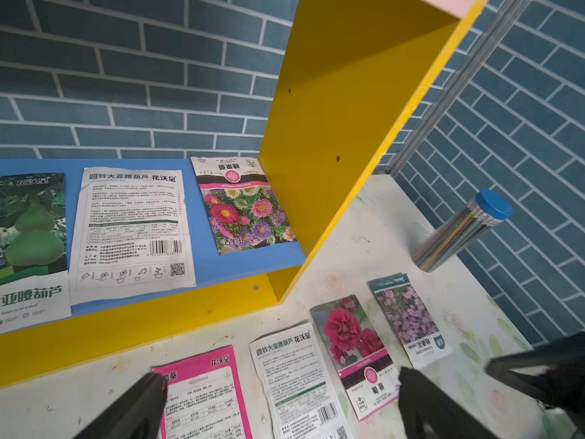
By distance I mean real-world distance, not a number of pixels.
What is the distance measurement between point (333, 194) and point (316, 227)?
0.05m

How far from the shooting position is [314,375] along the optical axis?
37.9 centimetres

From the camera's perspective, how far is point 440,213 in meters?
0.80

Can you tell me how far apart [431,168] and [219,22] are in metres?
0.70

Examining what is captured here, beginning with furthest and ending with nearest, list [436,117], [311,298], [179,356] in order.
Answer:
[436,117], [311,298], [179,356]

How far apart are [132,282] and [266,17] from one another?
43.0 cm

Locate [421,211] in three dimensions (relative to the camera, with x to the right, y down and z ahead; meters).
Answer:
(0.431, -0.021, 0.852)

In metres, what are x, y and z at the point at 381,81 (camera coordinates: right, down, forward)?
(0.073, -0.106, 0.214)

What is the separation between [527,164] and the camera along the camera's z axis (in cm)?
62.0

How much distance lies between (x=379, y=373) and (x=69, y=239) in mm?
475

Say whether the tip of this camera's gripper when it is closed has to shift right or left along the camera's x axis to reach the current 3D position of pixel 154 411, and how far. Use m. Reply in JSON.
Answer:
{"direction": "left", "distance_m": 0.042}

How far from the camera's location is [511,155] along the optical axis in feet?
2.11

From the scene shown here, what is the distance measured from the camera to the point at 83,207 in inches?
10.39

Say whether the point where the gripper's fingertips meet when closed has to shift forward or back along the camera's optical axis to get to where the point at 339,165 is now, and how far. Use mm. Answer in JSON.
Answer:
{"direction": "forward", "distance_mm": 175}

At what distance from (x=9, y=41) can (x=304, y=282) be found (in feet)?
1.78

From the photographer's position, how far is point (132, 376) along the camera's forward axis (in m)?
0.30

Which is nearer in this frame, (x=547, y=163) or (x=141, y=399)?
(x=141, y=399)

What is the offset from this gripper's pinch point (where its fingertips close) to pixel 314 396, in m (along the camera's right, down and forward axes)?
(0.037, 0.195, 0.267)

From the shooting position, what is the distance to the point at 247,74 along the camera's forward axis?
474 mm

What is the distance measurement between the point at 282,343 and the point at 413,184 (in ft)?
2.32

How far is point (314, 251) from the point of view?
33.1 cm

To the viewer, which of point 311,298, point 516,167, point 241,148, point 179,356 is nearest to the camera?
point 179,356

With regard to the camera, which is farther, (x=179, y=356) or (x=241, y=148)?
(x=241, y=148)

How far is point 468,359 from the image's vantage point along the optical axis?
19.80 inches

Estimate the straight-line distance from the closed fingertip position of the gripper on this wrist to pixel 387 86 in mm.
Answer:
213

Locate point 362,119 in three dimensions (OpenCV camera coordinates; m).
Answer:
(0.064, -0.085, 0.236)
